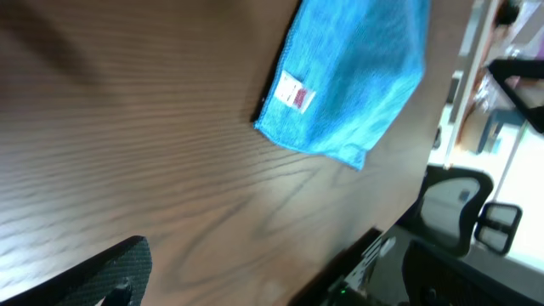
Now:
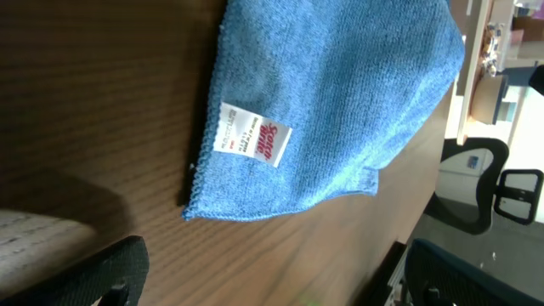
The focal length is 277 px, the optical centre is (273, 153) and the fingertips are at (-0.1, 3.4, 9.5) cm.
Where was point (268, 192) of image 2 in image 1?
[293, 133]
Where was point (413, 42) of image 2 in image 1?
[393, 58]
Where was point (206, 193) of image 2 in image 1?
[266, 116]
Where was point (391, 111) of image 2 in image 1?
[373, 100]
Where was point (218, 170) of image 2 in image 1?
[273, 107]
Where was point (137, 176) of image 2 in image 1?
[236, 98]
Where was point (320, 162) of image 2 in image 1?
[326, 123]
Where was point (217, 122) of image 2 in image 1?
[278, 80]
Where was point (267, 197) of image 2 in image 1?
[292, 135]
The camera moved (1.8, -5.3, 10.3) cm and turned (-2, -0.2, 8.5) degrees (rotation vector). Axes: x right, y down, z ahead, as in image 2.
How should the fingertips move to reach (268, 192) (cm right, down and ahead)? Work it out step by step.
Match in image 1: (293, 133)
Lens distortion: small
Corrected for the turn = (293, 133) rotated by (2, 0.2, -8.5) degrees = (290, 120)
Shift in y = 120 - 192 = -72 px
Pixels from centre = 120 - 153 = -33 px
Depth = (focal length · move down - pixels from centre · move ahead) / shift = (277 · (-5.3) - (-33) · 10.3) / (-72) = (-1468.1 - (-339.9)) / (-72) = -1128.2 / (-72) = 15.7 cm
Right of the camera = (x - centre x) · depth / focal length = (268 - 273) · 15.7 / 277 = -0.3 cm
Down from the camera = (y - centre y) · depth / focal length = (192 - 153) · 15.7 / 277 = 2.2 cm
From the fingertips = (right, down, depth) - fingertips = (-0.3, 2.2, 15.7) - (-0.1, 3.4, 9.5) = (-0.2, -1.2, 6.2) cm
Would closing now pinch that exact spot? no
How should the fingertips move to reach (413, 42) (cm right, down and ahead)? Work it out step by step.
Match in image 1: (393, 58)
Lens distortion: small
Corrected for the turn = (393, 58) rotated by (2, 0.2, -8.5) degrees = (379, 30)
Shift in x = 379 - 413 = -34 px
Pixels from centre = 379 - 273 = 106 px
Depth = (focal length · move right - pixels from centre · move ahead) / shift = (277 · 1.8 - 106 · 10.3) / (-34) = (498.6 - 1091.8) / (-34) = -593.2 / (-34) = 17.4 cm
Right of the camera ≈ 8.9 cm
Down from the camera ≈ -7.1 cm
From the fingertips = (right, down, depth) - fingertips = (8.9, -7.1, 17.4) - (-0.1, 3.4, 9.5) = (9.0, -10.5, 7.9) cm
Would closing now pinch that exact spot? no
